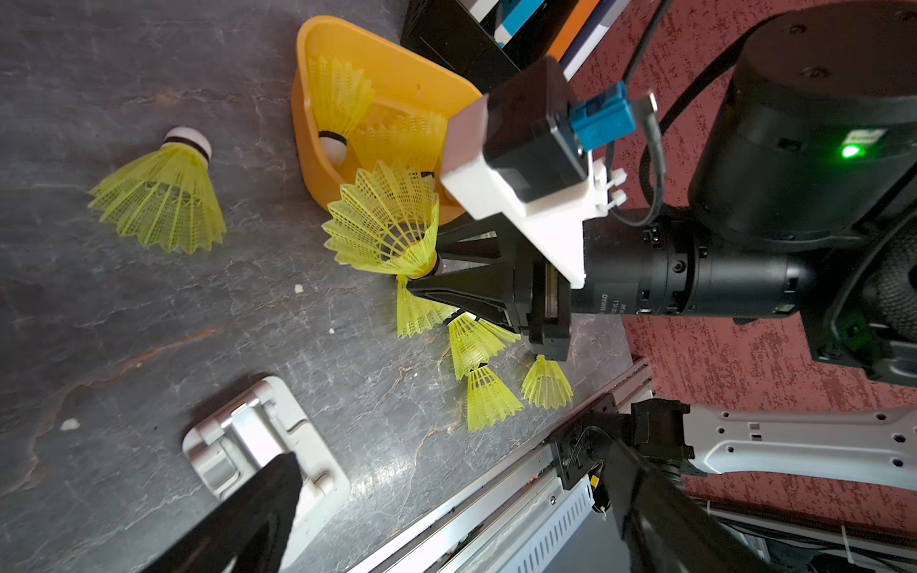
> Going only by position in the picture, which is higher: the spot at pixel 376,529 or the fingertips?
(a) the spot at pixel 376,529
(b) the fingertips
(b)
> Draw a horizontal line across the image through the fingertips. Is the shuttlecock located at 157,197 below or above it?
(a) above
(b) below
(a)
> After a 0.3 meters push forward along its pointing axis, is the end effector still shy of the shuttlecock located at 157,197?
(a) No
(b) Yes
(a)
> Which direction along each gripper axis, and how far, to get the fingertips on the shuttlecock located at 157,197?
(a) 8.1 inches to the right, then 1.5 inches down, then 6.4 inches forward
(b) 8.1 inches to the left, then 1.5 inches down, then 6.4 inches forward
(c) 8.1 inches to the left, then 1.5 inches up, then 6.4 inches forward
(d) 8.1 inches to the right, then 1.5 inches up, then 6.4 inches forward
(c)
